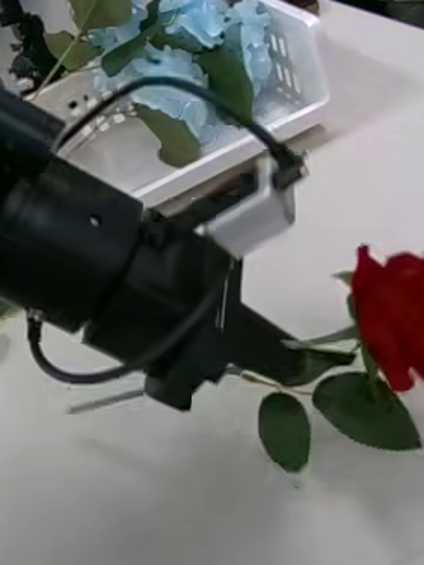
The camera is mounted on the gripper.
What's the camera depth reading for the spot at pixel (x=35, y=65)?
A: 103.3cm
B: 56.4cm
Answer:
A
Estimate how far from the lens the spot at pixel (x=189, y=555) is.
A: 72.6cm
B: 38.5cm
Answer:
B
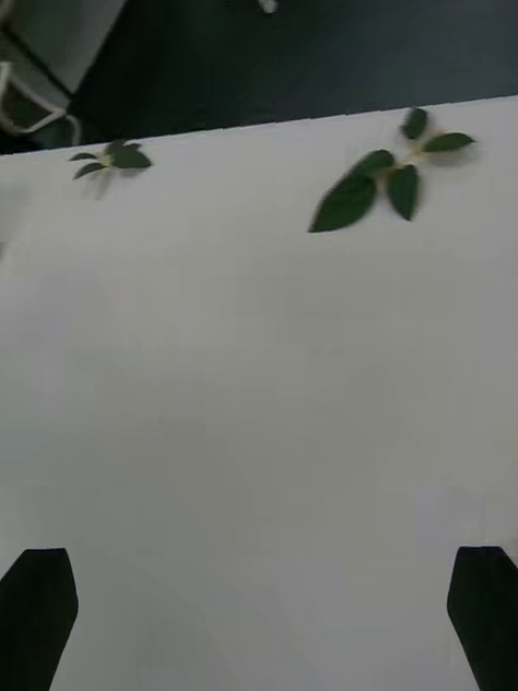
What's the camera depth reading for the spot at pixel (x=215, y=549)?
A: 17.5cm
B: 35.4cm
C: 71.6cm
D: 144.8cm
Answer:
B
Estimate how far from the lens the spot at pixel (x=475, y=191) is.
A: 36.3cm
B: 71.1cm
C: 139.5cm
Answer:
A
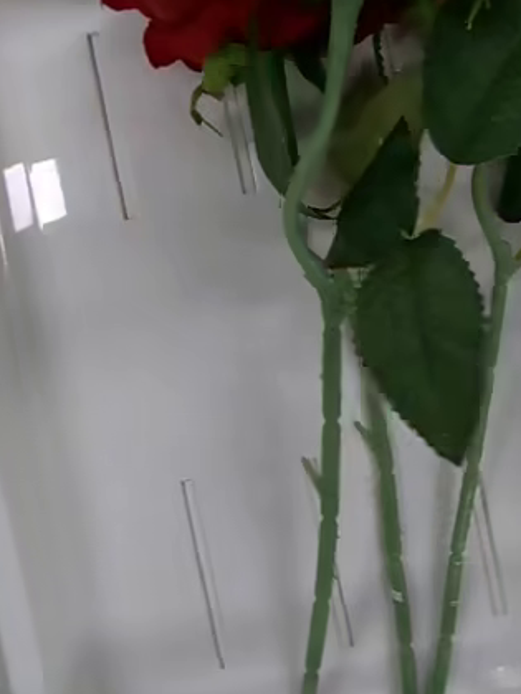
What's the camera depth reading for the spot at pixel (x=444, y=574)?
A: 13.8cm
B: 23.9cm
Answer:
B
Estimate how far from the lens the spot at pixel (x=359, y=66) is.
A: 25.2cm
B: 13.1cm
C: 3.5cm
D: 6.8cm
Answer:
A
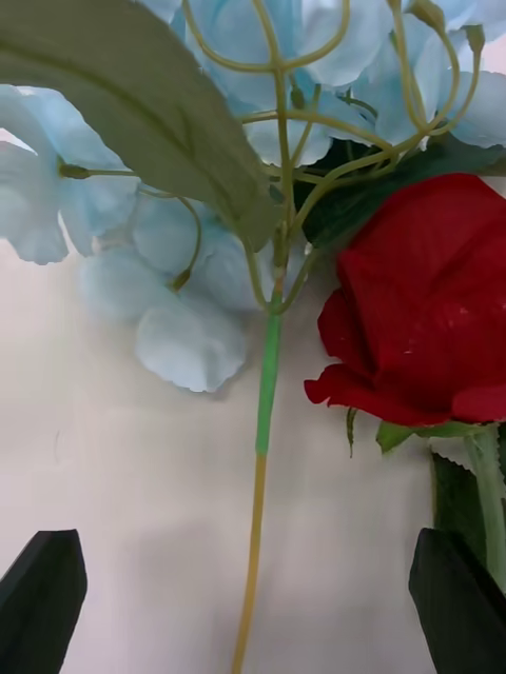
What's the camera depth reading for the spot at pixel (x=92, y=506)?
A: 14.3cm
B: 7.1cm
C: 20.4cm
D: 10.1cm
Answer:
A
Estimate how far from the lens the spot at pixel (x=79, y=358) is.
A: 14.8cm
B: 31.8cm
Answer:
A
